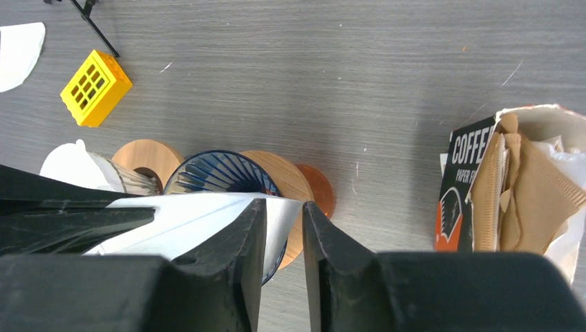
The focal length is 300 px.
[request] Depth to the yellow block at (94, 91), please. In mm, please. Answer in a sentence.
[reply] The yellow block at (94, 91) is at a depth of 442 mm.
